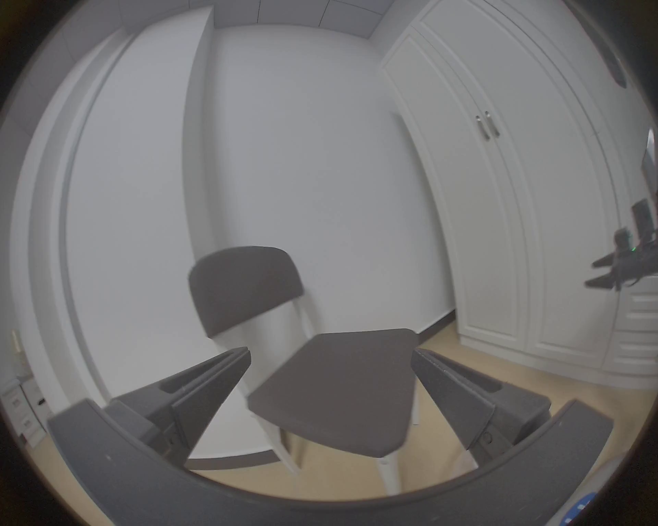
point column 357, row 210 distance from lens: 888 mm
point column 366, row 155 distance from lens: 917 mm
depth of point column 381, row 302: 919 mm
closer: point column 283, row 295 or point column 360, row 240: point column 283, row 295
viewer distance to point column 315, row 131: 828 mm
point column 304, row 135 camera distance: 809 mm
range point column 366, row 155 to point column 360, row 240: 516 mm
